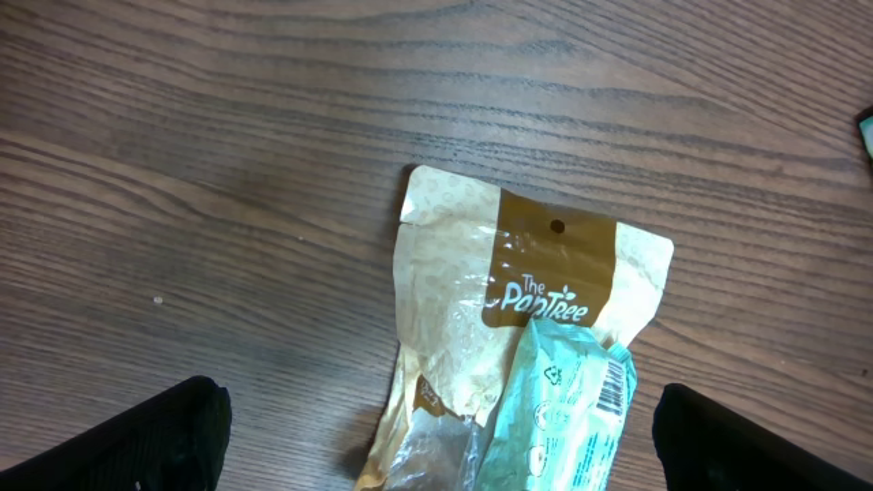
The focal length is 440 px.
Side of the small teal pack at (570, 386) the gripper is on (as seen in the image): left
The small teal pack is the target; the vertical direction the tan pouch needs to travel in the image is down.
The correct sideways move for the gripper to avoid the tan pouch is to the left.
